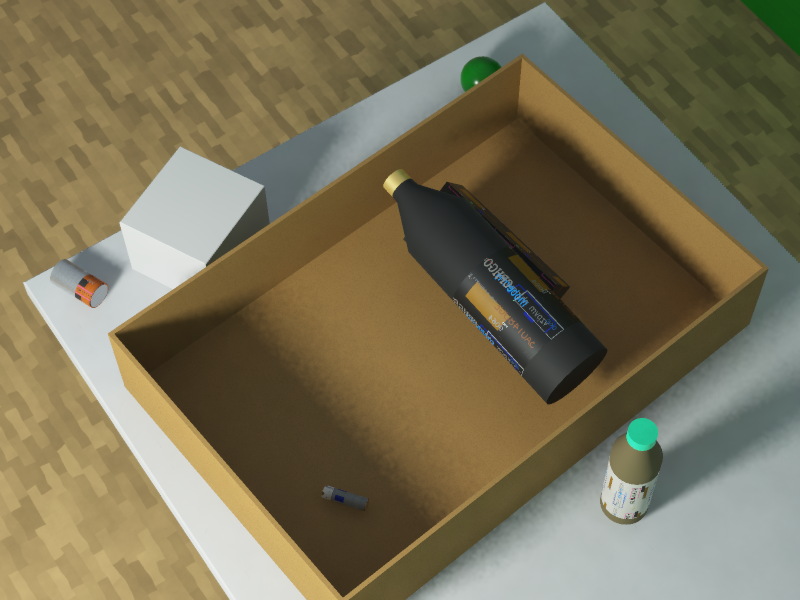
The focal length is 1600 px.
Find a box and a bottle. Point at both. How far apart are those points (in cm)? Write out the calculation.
Box: pixel (191, 218), depth ≈ 182.1 cm
Bottle: pixel (496, 289), depth ≈ 172.7 cm
Difference in the image plane ≈ 35.0 cm
Depth difference = 182.1 − 172.7 = 9.4 cm
Distance = √(difference in the image plane² + depth difference²) = √(35.0² + 9.4²) = 36.2 cm
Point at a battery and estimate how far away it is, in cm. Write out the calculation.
Location: (79, 283)
Opposite edges: (54, 268), (104, 298)
Apparent span = √((104 − 54)² + (298 − 268)²) = 58 px
True span ≈ 6.7 cm
Depth = focal length × true span / apparent span = 1600 × 6.7 / 58 = 184.8 cm
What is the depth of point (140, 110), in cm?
281.9
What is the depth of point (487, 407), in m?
1.799
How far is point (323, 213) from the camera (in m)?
1.845
